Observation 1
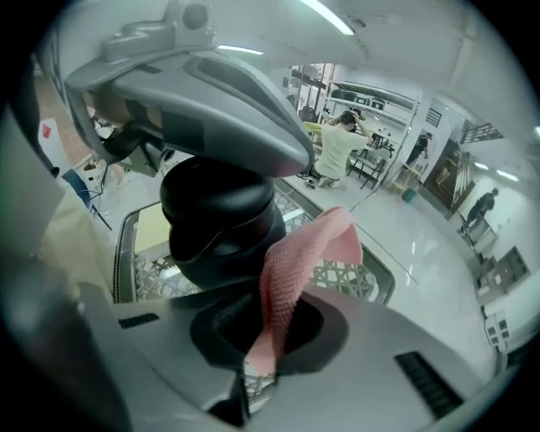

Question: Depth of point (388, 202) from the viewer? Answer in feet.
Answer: 6.0 ft

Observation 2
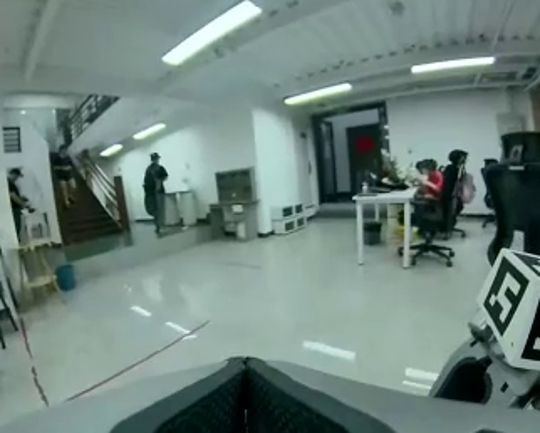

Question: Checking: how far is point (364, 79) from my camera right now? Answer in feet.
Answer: 14.4 ft

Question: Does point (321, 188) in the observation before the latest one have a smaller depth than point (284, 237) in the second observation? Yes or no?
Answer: Yes

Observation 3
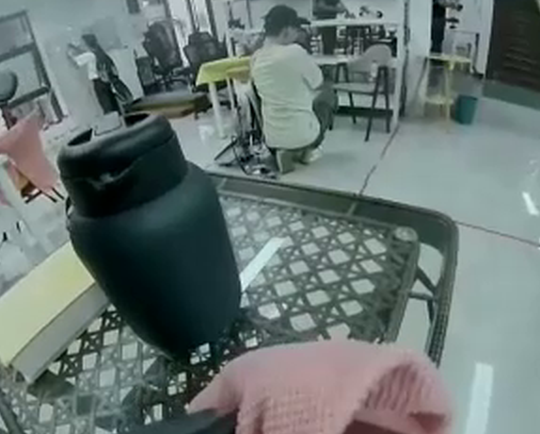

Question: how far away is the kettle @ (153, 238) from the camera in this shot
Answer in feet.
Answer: 0.6 ft

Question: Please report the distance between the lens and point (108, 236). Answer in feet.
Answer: 0.6 ft

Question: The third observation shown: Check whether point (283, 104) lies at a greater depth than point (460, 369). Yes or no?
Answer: Yes

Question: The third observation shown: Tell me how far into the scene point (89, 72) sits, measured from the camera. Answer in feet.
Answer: 14.0 ft

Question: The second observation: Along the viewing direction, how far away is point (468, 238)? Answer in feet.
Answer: 11.1 ft

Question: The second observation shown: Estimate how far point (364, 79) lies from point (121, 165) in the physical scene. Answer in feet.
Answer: 19.3 ft

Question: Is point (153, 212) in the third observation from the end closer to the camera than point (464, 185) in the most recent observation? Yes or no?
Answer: Yes

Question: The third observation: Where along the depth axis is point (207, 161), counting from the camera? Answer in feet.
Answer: 8.5 ft

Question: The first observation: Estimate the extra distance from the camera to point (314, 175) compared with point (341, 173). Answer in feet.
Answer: 1.3 ft

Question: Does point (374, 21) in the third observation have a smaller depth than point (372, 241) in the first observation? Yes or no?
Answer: No

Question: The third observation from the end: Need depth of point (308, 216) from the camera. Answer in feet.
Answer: 1.3 ft

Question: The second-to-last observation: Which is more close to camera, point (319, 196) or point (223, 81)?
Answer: Point (223, 81)

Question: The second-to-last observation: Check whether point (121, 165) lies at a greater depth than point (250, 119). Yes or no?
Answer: Yes

